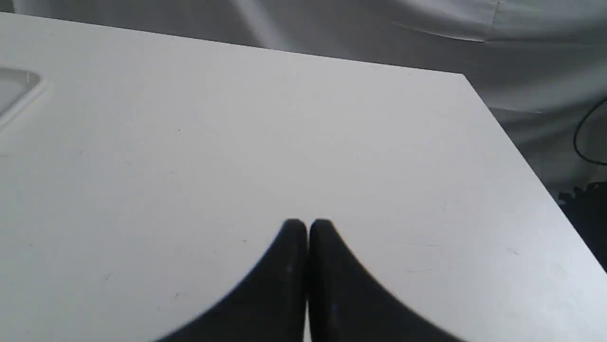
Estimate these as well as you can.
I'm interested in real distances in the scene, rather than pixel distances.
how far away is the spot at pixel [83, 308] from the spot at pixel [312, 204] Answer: Measured in 3D, the distance from the spot at pixel [312, 204] to the spot at pixel [83, 308] is 19.9 centimeters.
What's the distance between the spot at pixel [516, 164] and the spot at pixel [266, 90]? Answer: Straight-line distance, the spot at pixel [516, 164] to the spot at pixel [266, 90]: 32.5 centimeters.
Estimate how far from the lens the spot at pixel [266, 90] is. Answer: The spot at pixel [266, 90] has a depth from the camera of 56.0 centimeters.
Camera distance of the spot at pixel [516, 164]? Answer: The distance between the camera and the spot at pixel [516, 164] comes out to 51.9 centimeters.
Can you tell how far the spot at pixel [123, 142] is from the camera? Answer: The distance between the camera and the spot at pixel [123, 142] comes out to 41.5 centimeters.
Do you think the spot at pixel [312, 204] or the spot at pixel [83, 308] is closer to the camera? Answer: Measured from the camera, the closer of the spot at pixel [312, 204] and the spot at pixel [83, 308] is the spot at pixel [83, 308].
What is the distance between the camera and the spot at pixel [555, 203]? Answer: The range from the camera to the spot at pixel [555, 203] is 46.7 centimeters.
